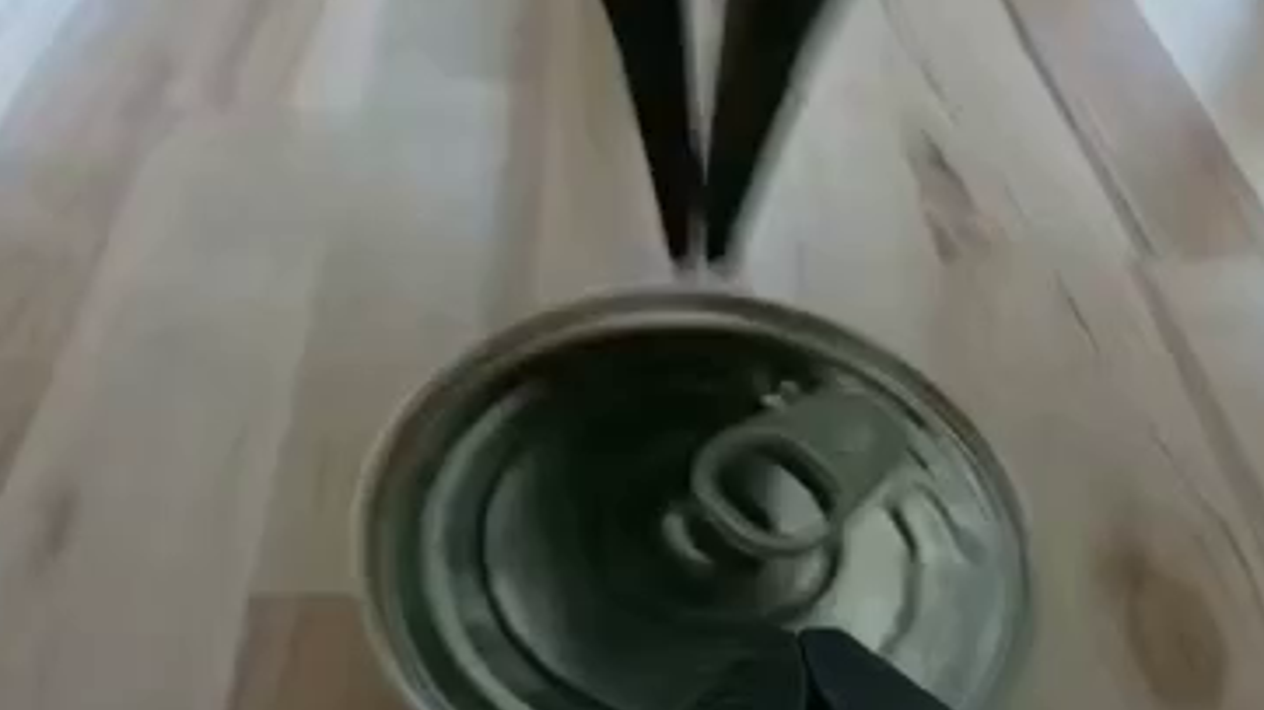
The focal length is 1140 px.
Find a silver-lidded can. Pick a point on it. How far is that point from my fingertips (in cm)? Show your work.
Where the fingertips would meet: pixel (808, 687), depth ≈ 11.0 cm
Silver-lidded can: pixel (677, 477), depth ≈ 14.5 cm
Ahead = object depth − fingertip depth = 14.5 − 11.0 = 3.5 cm
Right of the fingertips ≈ -1.3 cm
Down from the fingertips ≈ -2.1 cm
Straight-line distance = √(ahead² + right² + down²) = √(3.5² + (-1.3)² + (-2.1)²) = 4.3 cm
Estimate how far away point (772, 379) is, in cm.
15.4
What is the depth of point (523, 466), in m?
0.141
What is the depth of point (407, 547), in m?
0.133
